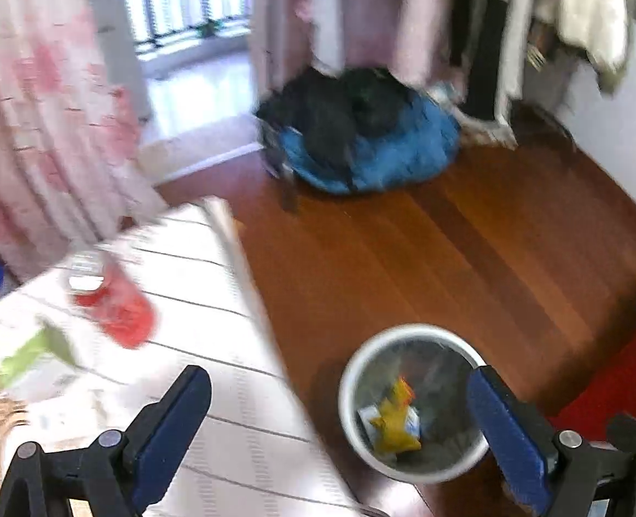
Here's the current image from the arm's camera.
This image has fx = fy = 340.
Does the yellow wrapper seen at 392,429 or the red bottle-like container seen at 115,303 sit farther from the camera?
The yellow wrapper.
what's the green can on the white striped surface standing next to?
the can there is actually red, not green, and there's something light green near it.
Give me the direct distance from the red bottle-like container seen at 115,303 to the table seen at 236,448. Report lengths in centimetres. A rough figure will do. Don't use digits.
Seventeen centimetres.
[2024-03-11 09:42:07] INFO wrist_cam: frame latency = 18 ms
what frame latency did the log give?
18 ms
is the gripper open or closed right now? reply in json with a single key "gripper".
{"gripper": "open"}
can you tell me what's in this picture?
a gripper is held over a room with a dark reddish wood floor, with a red can on a white striped surface, a round bin with some trash in it, a pile of dark and blue fabric, hanging clothes and pink floral curtains.
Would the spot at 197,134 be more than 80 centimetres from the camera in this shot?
Yes.
